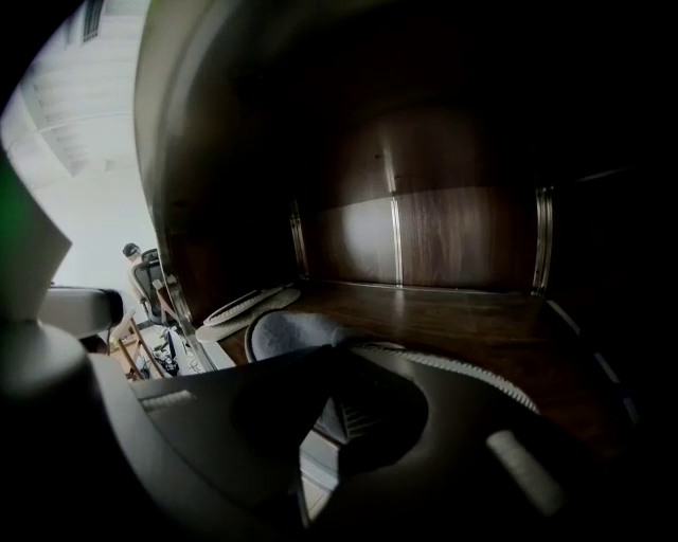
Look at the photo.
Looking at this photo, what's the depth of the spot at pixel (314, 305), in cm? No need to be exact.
36 centimeters
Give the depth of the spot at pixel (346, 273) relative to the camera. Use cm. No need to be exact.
50 centimeters
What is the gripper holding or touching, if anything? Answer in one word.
Slipper
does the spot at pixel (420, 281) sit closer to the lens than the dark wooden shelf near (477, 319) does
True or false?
false
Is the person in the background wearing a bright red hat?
No, what's on the person's head looks dark, not bright red.
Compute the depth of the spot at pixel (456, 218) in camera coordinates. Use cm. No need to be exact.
29 centimeters
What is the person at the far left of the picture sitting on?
A dark office chair
